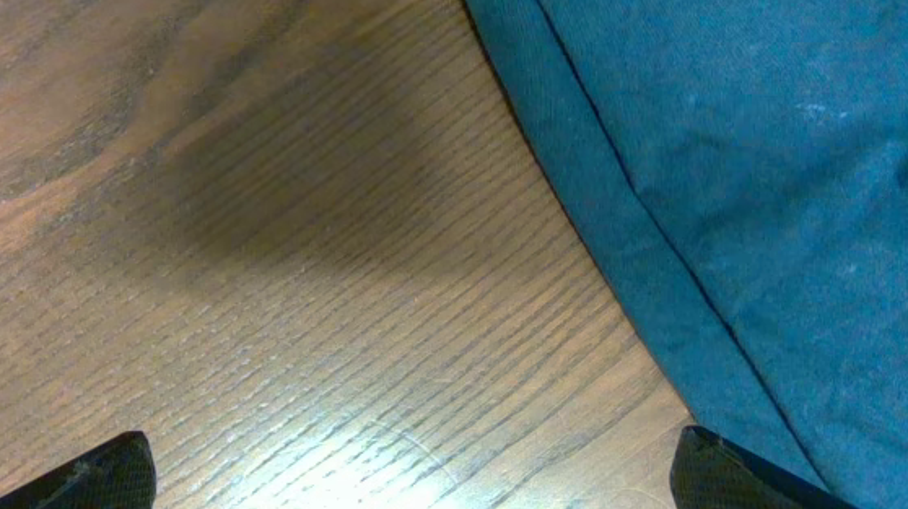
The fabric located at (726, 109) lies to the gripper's right.
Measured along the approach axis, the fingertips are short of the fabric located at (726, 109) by 11.8 centimetres.
